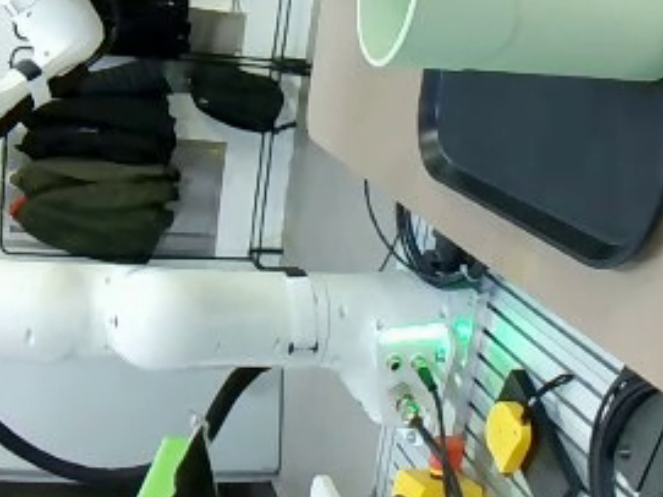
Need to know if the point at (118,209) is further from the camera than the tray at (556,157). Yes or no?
yes

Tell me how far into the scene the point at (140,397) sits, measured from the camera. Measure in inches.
around 160.0 in

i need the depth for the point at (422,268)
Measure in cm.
around 101.2 cm

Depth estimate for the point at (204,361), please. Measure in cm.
around 96.9 cm

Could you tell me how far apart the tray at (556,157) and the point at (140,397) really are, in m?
around 3.737 m

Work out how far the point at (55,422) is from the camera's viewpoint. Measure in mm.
around 4014 mm

